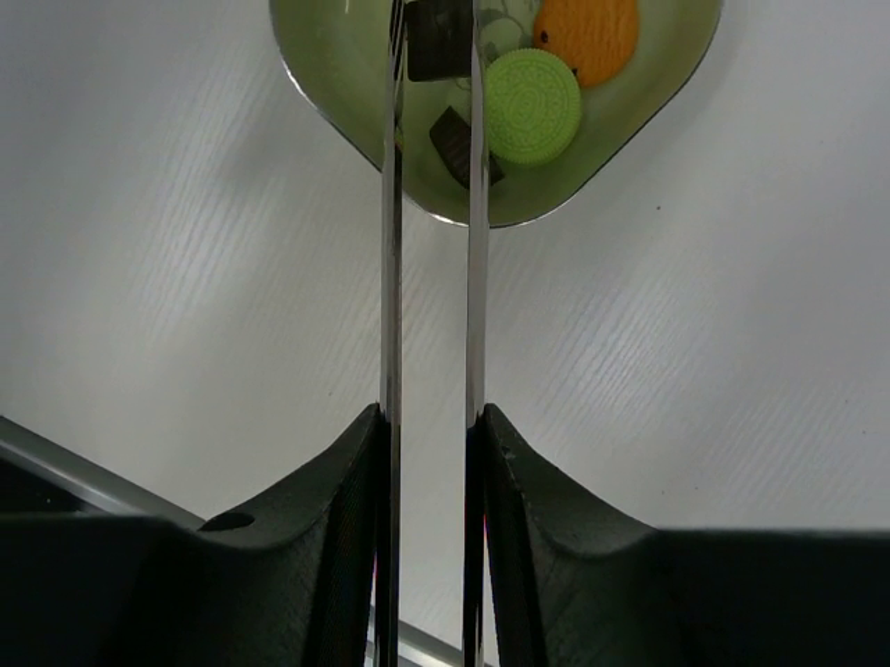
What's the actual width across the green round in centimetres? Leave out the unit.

3.7

